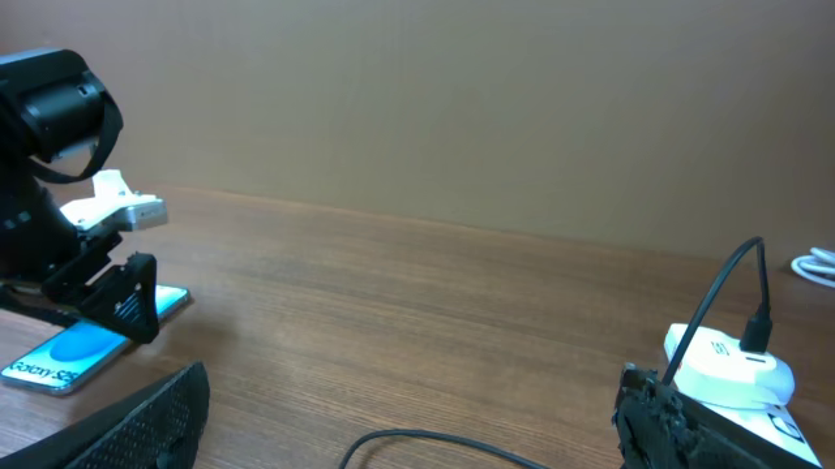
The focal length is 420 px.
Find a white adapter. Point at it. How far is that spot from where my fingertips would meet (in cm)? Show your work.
Where the fingertips would meet: at (412, 388), depth ≈ 9.5 cm
White adapter: at (735, 378), depth ≈ 28.6 cm
Ahead = object depth − fingertip depth = 28.6 − 9.5 = 19.1 cm
Right of the fingertips ≈ 22.0 cm
Down from the fingertips ≈ 6.5 cm
Straight-line distance = √(ahead² + right² + down²) = √(19.1² + 22.0² + 6.5²) = 29.9 cm
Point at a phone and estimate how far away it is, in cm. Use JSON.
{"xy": [65, 360], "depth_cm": 34.9}
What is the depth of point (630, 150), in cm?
53.2
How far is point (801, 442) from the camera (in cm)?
27.9
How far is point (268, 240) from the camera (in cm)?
57.1
